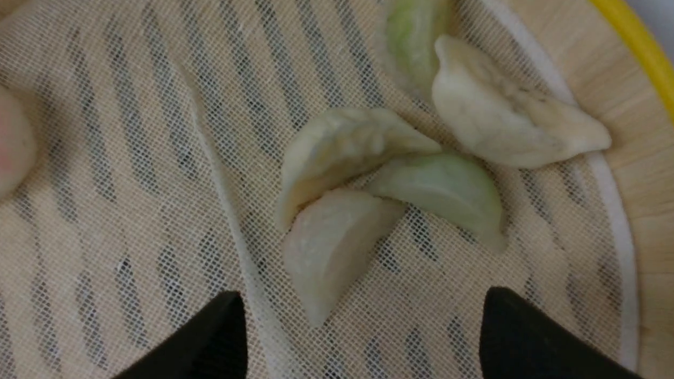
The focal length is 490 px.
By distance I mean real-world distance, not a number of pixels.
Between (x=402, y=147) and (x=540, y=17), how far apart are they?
6.5 cm

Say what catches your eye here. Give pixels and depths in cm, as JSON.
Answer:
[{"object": "green dumpling", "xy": [440, 194], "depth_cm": 15.5}, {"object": "pale dumpling", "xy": [326, 249], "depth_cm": 14.7}, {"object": "liner", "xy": [128, 212], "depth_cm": 15.8}, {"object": "cream dumpling", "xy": [343, 153], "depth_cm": 15.1}]

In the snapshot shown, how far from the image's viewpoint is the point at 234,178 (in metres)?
0.164

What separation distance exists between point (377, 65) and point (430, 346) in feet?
0.320

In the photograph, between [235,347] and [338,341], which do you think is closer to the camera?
[235,347]

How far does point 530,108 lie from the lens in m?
0.157

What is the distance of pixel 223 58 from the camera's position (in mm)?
170

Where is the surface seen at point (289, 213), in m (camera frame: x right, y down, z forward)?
(-0.015, 0.008, 0.156)

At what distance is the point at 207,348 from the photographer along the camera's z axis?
8.6cm

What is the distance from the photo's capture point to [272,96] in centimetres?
17.0

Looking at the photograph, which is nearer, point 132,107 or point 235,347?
point 235,347

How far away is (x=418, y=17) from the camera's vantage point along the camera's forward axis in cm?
16.1

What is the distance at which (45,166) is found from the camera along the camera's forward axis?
15.9cm

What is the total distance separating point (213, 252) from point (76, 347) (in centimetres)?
5.0

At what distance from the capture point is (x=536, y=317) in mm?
93

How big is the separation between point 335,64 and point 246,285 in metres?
0.082

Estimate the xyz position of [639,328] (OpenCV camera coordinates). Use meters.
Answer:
(0.097, 0.045, 0.156)
